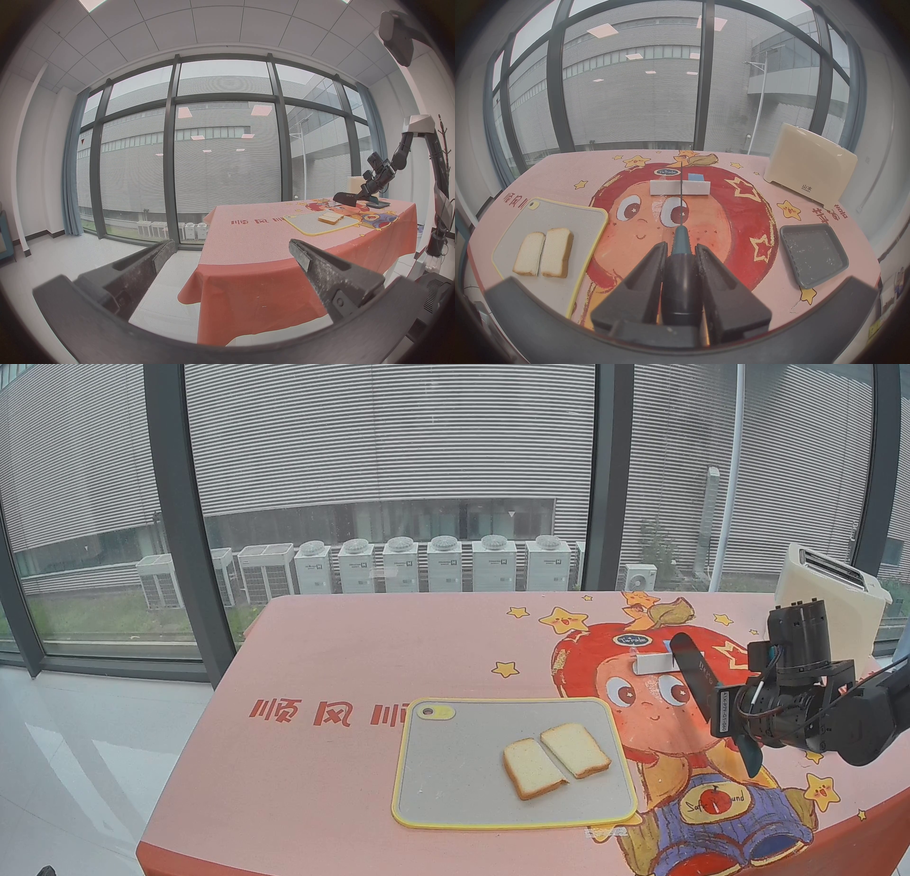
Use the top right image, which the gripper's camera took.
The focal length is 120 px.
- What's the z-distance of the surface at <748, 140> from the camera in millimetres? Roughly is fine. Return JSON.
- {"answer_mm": 1100}
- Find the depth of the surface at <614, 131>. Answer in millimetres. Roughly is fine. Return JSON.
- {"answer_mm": 1091}
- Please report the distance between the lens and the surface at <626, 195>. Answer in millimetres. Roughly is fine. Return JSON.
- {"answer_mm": 230}
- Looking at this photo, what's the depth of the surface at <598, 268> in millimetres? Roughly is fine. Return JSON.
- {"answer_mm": 115}
